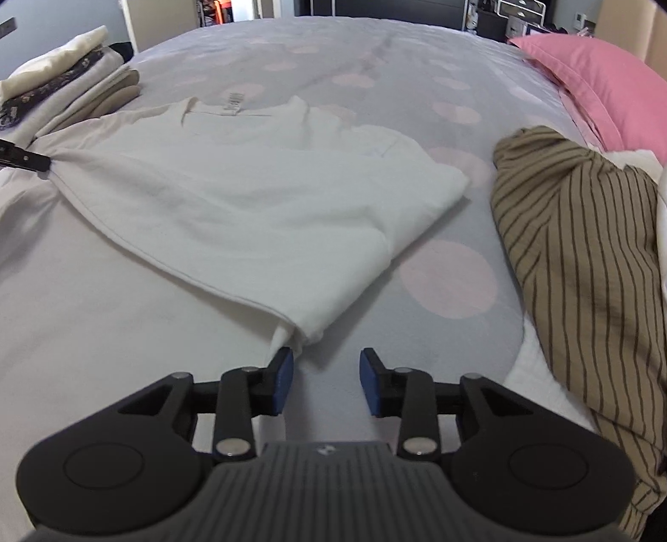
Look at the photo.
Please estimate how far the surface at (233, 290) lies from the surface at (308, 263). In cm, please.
4.6 centimeters
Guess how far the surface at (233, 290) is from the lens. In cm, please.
17.7 centimeters
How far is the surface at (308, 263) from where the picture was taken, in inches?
7.0 inches
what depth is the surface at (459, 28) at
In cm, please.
154.9 centimeters
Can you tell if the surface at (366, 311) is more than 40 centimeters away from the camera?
nope
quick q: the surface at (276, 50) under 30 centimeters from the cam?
nope
